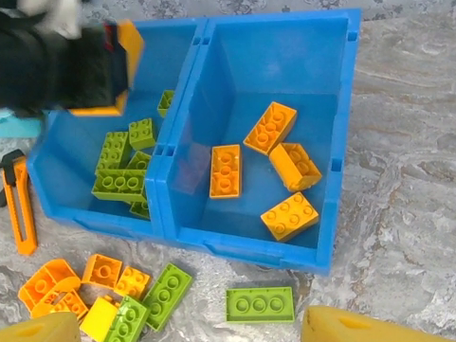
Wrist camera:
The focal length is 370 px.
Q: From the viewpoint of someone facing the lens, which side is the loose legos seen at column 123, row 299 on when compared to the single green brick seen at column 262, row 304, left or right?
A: Right.
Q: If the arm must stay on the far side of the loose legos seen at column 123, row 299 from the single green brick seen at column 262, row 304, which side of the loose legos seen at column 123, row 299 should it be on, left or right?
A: Left.
